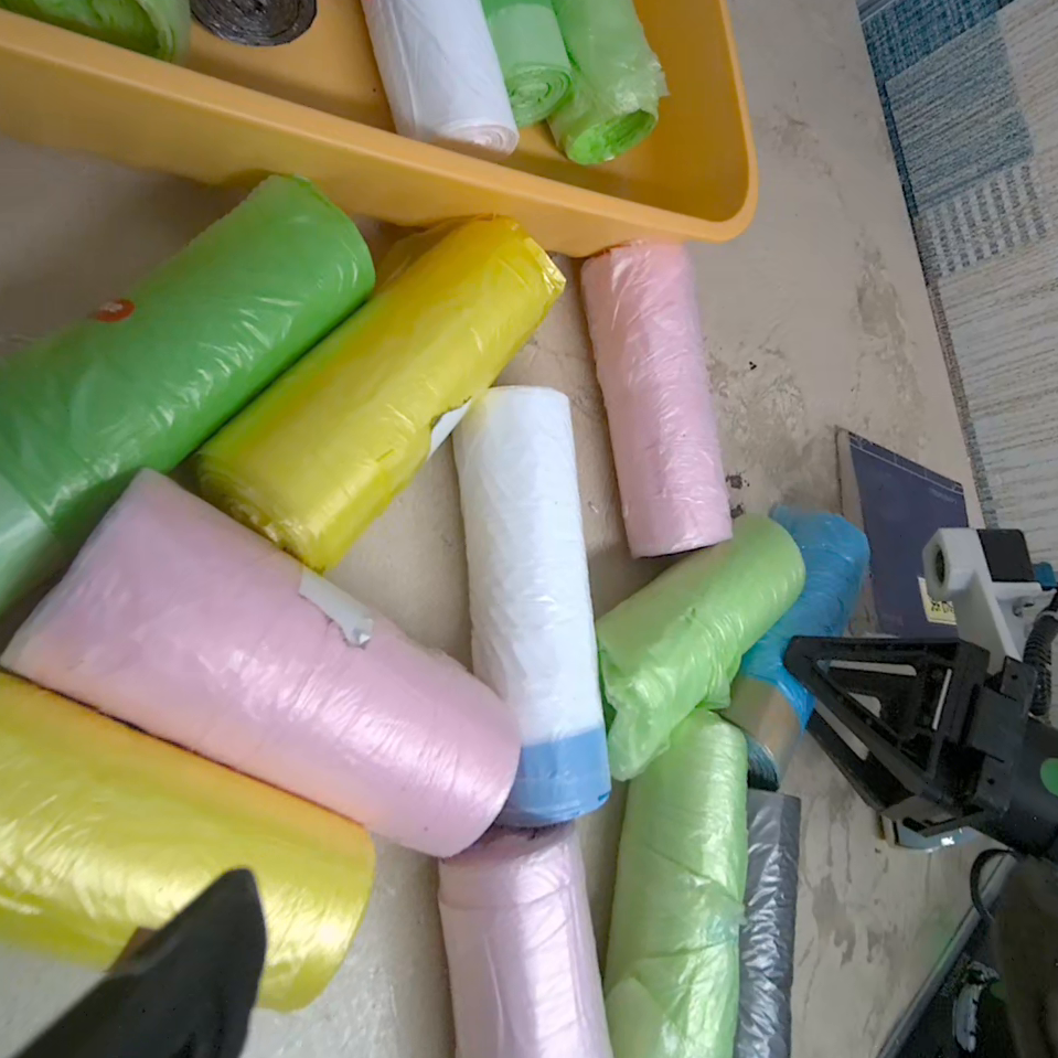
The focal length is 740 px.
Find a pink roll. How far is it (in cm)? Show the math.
Location: (188, 630)
Opposite edges: (73, 564), (489, 824)
Apparent span = √((489 - 73)² + (824 - 564)²) = 491 px
Real span ≈ 12.6 cm
Depth = focal length × real span / apparent span = 740 × 12.6 / 491 = 19.0 cm
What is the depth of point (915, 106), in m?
0.719
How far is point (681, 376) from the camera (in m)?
0.328
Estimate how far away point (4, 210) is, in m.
0.205
